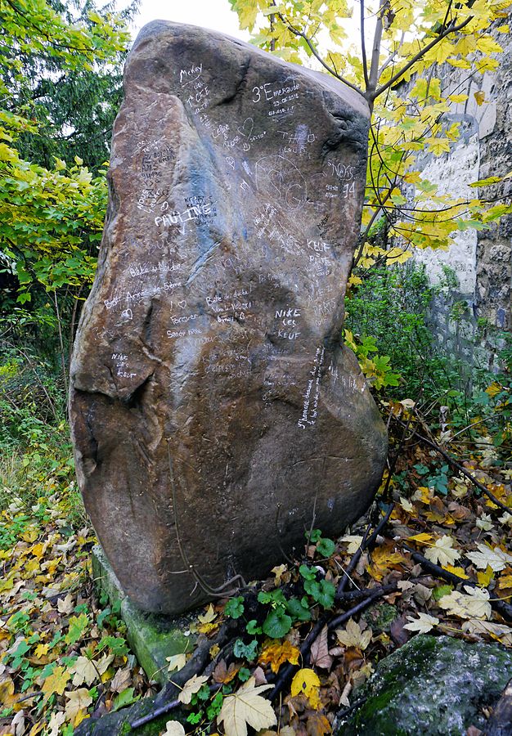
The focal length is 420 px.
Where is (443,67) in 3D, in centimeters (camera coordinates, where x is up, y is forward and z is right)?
(284, 397, 177)

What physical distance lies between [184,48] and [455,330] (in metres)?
3.31

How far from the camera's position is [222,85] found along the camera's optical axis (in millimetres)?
1892

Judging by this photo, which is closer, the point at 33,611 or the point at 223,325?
the point at 223,325

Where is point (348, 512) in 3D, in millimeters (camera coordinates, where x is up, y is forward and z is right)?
(-791, 2305, 509)

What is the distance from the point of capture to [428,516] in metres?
2.30

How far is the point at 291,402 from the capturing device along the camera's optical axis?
6.68 feet

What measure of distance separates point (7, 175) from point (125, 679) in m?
3.40

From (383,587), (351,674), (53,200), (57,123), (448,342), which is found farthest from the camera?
(57,123)

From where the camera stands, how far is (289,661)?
5.43 ft

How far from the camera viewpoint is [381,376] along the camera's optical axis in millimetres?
2730

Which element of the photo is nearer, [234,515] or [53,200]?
[234,515]

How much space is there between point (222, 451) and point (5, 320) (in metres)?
4.96

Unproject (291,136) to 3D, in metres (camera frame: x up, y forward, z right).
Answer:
(1.13, 2.05, 0.17)

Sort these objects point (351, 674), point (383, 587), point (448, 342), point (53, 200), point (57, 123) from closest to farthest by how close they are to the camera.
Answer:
point (351, 674), point (383, 587), point (53, 200), point (448, 342), point (57, 123)

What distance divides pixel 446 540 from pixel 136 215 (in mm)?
2069

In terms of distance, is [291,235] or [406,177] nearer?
[291,235]

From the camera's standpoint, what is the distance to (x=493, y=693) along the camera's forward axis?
48.5 inches

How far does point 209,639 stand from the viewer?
6.19 feet

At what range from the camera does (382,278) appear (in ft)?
15.0

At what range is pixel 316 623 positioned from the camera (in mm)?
1787

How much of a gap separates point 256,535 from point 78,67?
19.0ft

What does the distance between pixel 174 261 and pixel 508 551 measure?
6.72ft
